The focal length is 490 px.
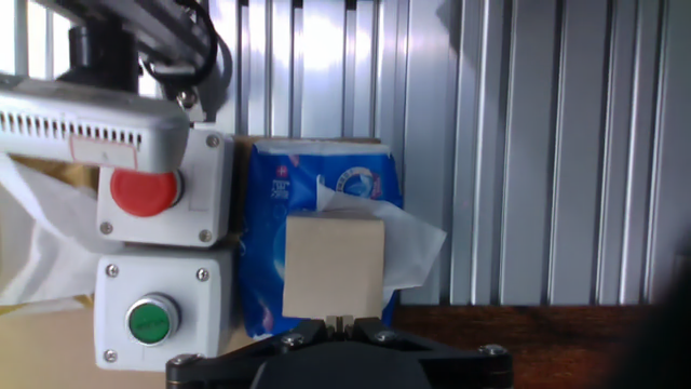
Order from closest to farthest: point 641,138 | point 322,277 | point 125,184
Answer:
1. point 125,184
2. point 322,277
3. point 641,138

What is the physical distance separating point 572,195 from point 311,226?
0.720 ft

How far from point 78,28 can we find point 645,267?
413 millimetres

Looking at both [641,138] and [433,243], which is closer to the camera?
[433,243]

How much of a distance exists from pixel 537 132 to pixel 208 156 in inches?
9.62

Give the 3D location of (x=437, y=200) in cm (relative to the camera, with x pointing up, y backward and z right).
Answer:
(-0.8, -37.7, 6.9)

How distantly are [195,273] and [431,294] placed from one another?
183mm

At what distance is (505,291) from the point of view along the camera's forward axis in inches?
15.13

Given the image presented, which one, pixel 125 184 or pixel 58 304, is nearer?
pixel 125 184

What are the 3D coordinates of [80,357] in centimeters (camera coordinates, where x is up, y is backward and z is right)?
(-12.5, -36.8, -20.1)

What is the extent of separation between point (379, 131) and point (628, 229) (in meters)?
0.21

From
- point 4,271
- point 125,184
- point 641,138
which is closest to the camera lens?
point 125,184

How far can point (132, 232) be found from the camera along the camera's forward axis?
0.29 metres

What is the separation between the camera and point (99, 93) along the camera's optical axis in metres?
0.19

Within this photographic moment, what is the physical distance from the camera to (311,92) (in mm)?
367

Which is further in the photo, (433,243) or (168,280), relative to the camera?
(433,243)

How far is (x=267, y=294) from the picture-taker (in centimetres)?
33.0

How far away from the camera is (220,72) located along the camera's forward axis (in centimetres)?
36.4

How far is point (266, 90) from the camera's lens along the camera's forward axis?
366 mm

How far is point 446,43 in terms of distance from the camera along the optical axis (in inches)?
14.51

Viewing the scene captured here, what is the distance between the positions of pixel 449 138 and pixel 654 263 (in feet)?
0.63

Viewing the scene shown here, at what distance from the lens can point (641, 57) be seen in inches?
14.74

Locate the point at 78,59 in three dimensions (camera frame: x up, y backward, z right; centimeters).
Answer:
(5.4, -20.4, -11.2)
